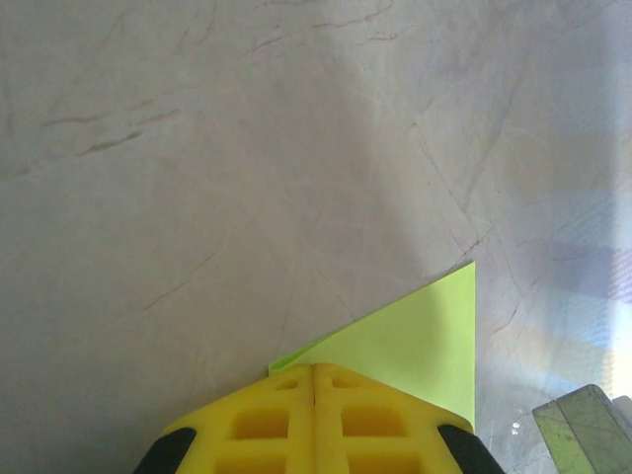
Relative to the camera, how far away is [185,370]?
7.3 cm

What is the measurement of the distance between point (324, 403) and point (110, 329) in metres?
0.04

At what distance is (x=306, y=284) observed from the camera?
0.297ft

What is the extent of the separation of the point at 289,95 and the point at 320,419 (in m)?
0.06

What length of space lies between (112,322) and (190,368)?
0.059 feet

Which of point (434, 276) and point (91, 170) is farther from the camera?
point (434, 276)

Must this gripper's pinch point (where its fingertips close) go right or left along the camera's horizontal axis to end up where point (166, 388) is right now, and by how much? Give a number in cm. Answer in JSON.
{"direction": "left", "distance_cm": 2.7}

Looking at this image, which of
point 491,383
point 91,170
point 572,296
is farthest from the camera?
point 572,296

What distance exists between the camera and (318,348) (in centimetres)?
9.5

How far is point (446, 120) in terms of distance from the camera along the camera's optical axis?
12.1cm

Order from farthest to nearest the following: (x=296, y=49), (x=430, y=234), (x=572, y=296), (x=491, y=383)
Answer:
(x=572, y=296) → (x=491, y=383) → (x=430, y=234) → (x=296, y=49)

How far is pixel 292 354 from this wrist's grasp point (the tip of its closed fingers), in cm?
1.0

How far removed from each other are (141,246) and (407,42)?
8.7 cm

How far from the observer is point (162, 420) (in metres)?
0.07

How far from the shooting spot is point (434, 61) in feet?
0.37

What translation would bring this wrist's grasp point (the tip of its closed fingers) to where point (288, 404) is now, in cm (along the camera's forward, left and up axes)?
(-2.2, 0.5, 0.5)

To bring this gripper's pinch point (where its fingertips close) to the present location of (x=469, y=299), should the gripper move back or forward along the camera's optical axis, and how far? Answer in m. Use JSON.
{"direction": "forward", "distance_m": 0.052}

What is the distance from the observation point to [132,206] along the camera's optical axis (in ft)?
0.21

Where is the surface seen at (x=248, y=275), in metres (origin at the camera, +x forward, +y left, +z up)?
(0.080, 0.013, -0.008)

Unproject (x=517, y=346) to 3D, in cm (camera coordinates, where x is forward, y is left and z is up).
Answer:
(18.2, -9.8, -5.1)

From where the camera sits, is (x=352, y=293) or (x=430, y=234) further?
(x=430, y=234)

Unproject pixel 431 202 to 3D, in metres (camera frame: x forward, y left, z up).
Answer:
(0.121, -0.038, 0.011)

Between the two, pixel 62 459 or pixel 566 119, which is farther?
pixel 566 119

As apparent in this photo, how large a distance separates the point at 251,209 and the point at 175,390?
3.7cm

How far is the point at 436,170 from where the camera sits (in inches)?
4.76

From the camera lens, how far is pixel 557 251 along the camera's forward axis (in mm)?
203

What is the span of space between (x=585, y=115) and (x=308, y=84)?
19.8 centimetres
